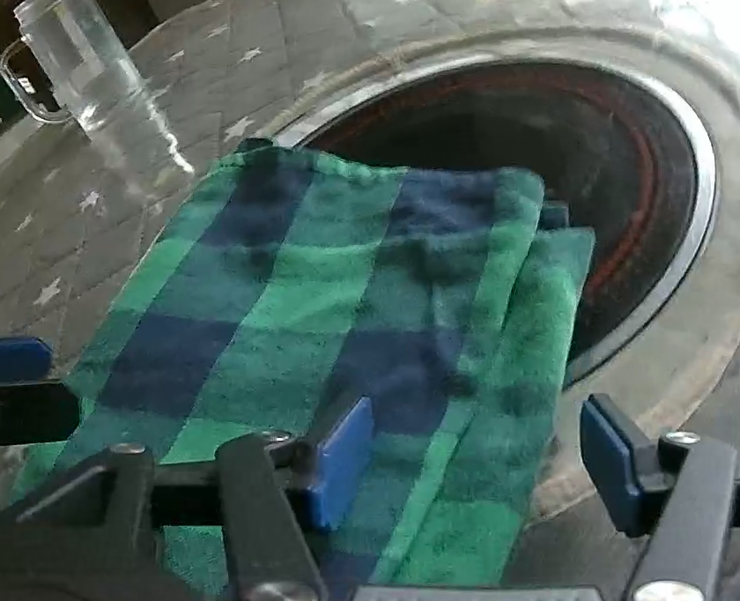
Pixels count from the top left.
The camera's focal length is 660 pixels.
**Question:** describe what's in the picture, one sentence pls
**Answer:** A folded green and navy checked cloth lies partly over a dark round surface with a shiny rim, with a clear glass mug off to the upper left and black gripper parts with blue pads in the foreground.

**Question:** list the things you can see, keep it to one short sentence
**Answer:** A checked cloth, a clear mug, a dark round surface with a metallic rim, a grey star-patterned covering and gripper fingers.

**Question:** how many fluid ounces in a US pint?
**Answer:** There are 16 US fluid ounces in a US pint.

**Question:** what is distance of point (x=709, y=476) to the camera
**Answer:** 3.2 inches.

